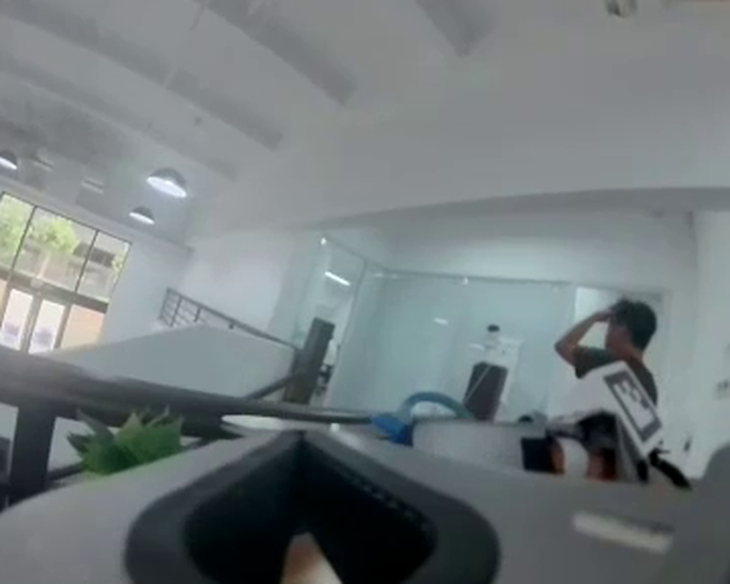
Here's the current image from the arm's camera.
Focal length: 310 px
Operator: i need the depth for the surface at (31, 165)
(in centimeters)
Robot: ~360.3 cm
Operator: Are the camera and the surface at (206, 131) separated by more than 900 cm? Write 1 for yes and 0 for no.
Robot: 0
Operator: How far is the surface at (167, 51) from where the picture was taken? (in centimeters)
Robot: ~256.1 cm
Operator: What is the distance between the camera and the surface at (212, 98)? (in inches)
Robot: ~133.3 in
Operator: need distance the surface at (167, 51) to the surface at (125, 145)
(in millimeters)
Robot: ~2660 mm
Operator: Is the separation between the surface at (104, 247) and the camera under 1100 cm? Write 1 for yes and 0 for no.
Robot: 1
